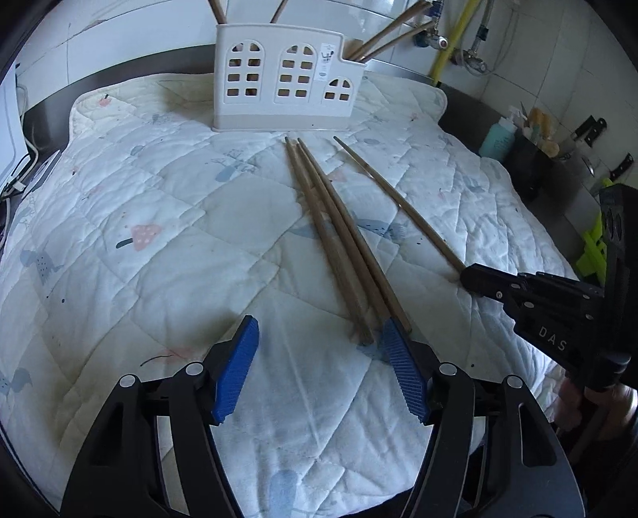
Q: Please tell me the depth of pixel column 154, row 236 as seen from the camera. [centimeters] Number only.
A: 14.6
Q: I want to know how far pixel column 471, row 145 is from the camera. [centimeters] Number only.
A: 50.1
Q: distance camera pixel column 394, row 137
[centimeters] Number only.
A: 34.4
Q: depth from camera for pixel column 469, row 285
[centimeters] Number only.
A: 16.5
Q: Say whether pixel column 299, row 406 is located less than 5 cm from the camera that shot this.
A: no
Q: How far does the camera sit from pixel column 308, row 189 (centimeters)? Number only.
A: 20.5
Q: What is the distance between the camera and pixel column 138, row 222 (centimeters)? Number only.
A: 14.9
